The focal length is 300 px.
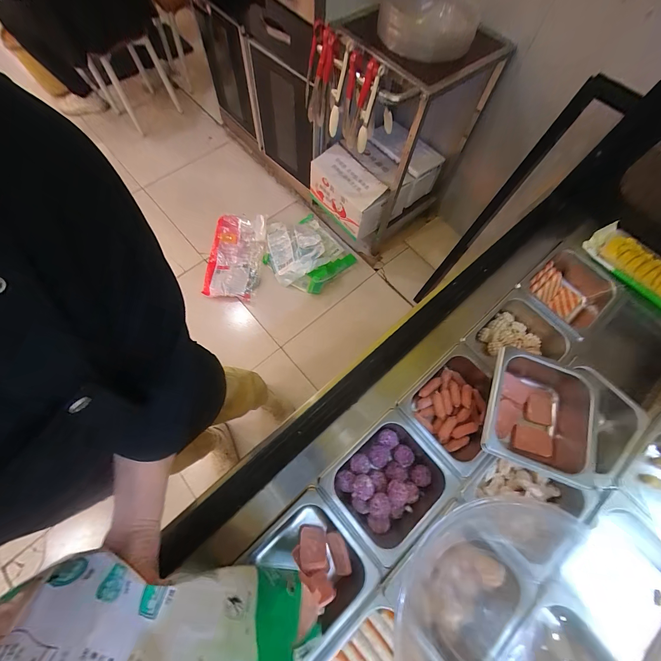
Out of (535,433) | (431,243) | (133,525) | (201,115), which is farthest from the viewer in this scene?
(201,115)

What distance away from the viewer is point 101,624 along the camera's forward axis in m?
0.28

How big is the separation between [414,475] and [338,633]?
23.1 cm

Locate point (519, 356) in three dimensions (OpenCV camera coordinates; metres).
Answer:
(0.301, 0.042, 0.477)

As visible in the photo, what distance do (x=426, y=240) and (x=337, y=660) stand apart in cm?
166.6

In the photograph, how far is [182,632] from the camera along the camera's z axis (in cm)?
28.6

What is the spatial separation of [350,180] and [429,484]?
1161 millimetres

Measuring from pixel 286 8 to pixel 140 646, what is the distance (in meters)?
1.67

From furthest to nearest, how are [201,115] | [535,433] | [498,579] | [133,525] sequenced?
1. [201,115]
2. [535,433]
3. [498,579]
4. [133,525]

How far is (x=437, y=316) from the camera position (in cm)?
55.7

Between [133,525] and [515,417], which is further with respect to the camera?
[515,417]

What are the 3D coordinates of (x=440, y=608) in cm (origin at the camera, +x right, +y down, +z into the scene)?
(15.8, 39.8, 43.0)

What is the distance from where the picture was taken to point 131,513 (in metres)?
0.36

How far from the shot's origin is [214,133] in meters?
1.85

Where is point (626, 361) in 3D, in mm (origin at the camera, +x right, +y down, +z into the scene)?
(597, 62, 603)

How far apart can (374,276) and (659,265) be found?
953 millimetres

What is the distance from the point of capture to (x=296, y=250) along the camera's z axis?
1.35 m

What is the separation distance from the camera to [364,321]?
1.42 metres

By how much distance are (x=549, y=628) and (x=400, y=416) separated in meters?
0.38

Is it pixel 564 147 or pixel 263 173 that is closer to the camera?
pixel 564 147

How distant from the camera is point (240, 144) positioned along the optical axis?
1.77 m

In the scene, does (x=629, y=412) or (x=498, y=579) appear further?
(x=629, y=412)

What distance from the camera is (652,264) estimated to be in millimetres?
604
